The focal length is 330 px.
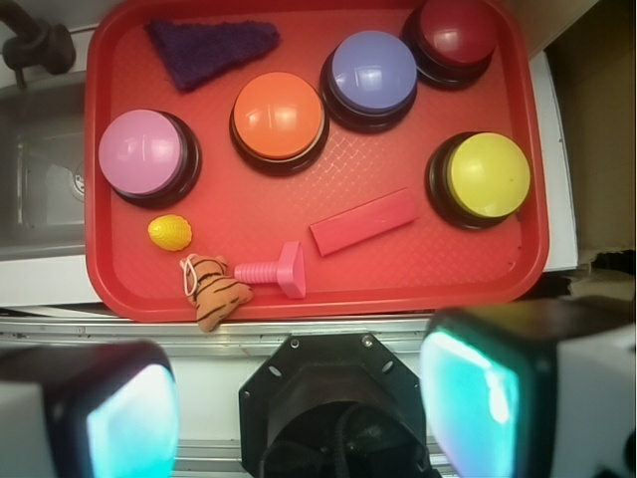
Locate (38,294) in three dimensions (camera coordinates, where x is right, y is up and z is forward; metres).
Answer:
(-0.250, -0.048, 0.293)

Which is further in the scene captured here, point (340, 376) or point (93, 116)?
point (93, 116)

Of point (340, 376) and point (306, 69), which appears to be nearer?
point (340, 376)

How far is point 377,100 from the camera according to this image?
0.271 metres

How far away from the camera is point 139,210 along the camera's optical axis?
0.297 meters

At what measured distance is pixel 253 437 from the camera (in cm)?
26.1

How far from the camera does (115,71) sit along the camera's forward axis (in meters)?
0.302

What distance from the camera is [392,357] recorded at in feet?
0.875

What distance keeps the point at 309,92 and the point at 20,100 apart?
0.295 meters

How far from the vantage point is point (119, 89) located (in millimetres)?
301

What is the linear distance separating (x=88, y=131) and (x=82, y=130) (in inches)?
0.77

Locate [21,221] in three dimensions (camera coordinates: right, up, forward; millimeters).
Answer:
(-272, 21, 297)

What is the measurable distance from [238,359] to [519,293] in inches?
10.15

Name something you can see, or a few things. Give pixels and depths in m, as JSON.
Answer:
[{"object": "shiny round red button", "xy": [456, 33], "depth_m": 0.272}, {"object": "orange round button", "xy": [280, 120], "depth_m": 0.263}, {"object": "small flat red plastic block", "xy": [364, 221], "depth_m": 0.284}, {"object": "dark blue folded cloth", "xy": [211, 47], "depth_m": 0.293}, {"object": "yellow round button", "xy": [484, 176], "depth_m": 0.263}, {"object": "little stuffed tiger toy", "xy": [215, 290], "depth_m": 0.262}]

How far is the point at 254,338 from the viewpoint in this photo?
0.285 m

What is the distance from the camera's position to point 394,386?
10.19 inches

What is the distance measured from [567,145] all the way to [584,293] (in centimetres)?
14.6
